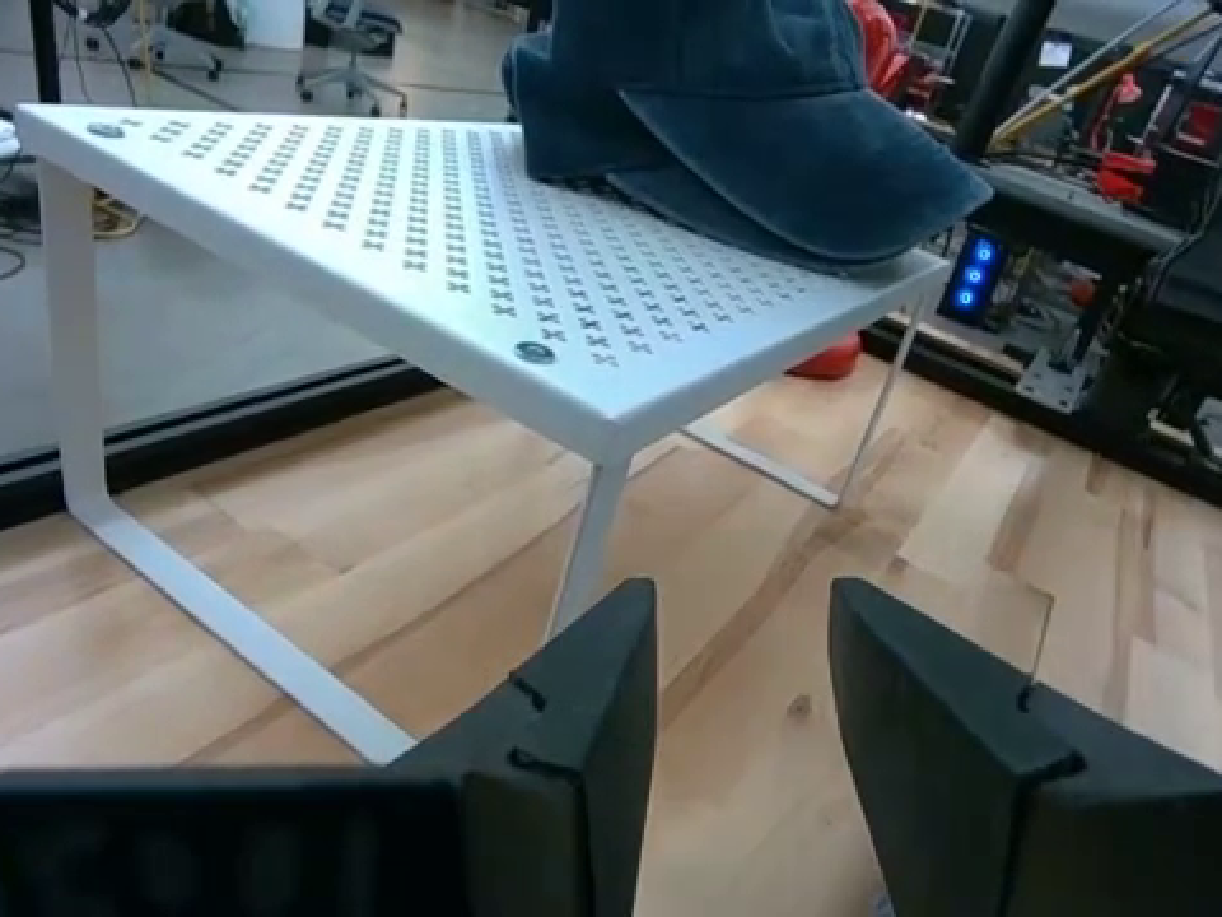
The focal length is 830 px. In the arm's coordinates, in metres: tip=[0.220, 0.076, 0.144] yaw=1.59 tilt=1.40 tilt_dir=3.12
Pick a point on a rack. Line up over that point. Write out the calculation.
Rack: at (487, 243)
Spot straight below the gripper: below the picture
Error right in the picture ≈ -0.065 m
Error up in the picture ≈ 0.158 m
Picture right, in the arm's axes = (cos(yaw), sin(yaw)) = (cos(1.59), sin(1.59)) = (-0.019, 1.000)
Picture up, in the arm's axes = (-sin(yaw), cos(yaw)) = (-1.000, -0.019)
Move = error right × picture right + error up × picture up = -0.065 × (-0.019, 1.000) + 0.158 × (-1.000, -0.019) = (-0.157, -0.068) m
Goal = tip + move = (0.220, 0.076) + (-0.157, -0.068) = (0.063, 0.008) m
Length of the move = √((-0.157)² + (-0.068)²) = 0.171 m
Lined up before moving (within 0.02 m)? 0.171 ≥ 0.02, so no
